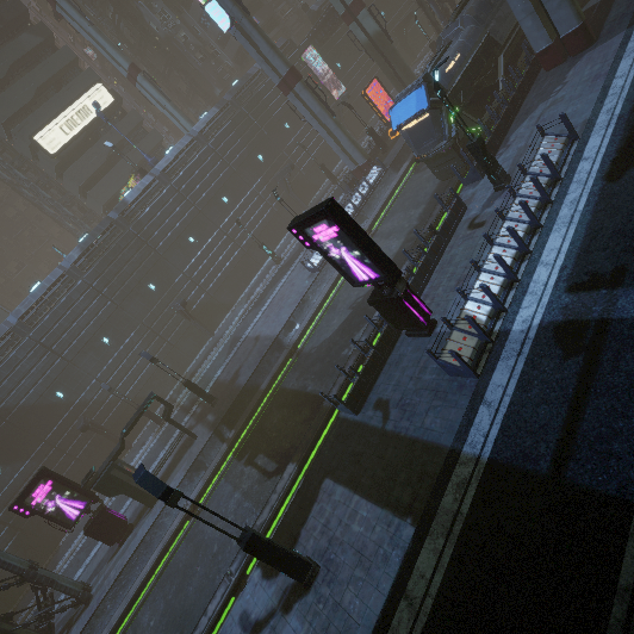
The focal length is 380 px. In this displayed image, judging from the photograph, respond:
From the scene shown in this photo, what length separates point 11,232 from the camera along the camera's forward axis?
5802 centimetres

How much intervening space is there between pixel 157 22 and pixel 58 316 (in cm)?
4042

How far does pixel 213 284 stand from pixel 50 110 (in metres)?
27.5

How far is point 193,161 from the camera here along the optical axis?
120 feet

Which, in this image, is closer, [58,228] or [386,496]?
[386,496]

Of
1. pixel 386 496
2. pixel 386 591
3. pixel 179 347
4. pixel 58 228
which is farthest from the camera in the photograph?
pixel 58 228

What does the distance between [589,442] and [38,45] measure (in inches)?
2292

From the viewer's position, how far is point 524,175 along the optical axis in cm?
1475

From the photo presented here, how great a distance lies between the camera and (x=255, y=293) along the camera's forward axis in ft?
115

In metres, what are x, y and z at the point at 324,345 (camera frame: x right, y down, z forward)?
(0.35, 1.55, 21.39)

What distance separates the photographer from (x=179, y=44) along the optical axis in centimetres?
4768

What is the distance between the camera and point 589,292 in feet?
34.4

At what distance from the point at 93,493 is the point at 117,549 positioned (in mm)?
3584

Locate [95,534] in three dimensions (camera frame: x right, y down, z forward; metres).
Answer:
(-12.08, 11.82, 20.01)

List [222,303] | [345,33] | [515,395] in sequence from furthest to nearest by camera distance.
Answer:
[345,33] > [222,303] > [515,395]

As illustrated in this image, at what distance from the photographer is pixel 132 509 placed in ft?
75.3

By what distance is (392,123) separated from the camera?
21055 mm

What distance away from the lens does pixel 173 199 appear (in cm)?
3543

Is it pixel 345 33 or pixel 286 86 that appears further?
pixel 345 33

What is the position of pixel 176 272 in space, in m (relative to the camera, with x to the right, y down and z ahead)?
(-13.44, -4.28, 35.45)

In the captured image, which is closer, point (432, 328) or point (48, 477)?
point (432, 328)

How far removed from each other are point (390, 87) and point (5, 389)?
181 feet

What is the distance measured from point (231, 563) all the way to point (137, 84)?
144 ft
